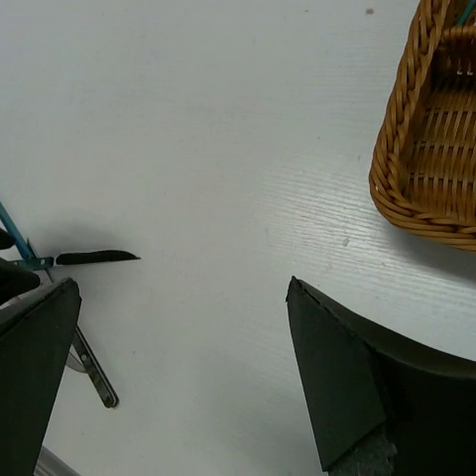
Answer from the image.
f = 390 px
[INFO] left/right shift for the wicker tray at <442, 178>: Right by 17.5 centimetres
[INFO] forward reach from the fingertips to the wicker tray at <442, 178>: 12.5 centimetres
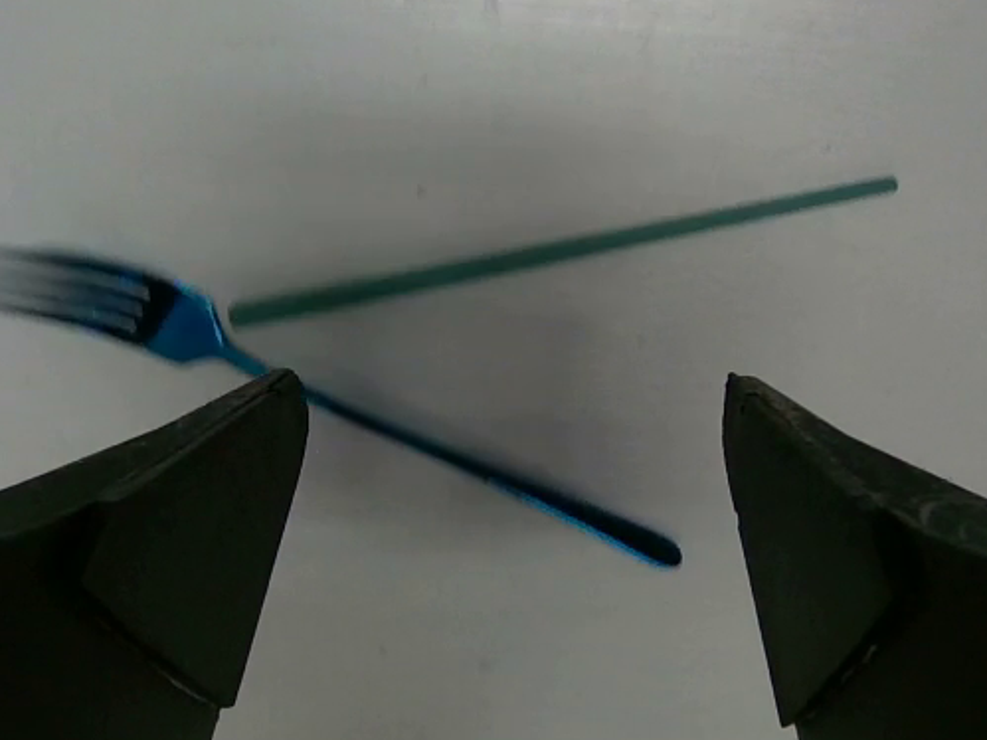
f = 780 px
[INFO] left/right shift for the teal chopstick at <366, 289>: Left by 4.4 centimetres
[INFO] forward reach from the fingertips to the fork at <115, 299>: 5.5 centimetres
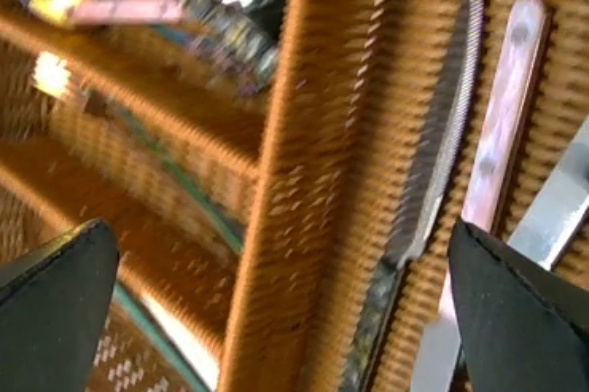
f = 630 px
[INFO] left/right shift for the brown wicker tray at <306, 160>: Right by 0.5 centimetres
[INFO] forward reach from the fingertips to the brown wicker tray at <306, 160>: 7.6 centimetres
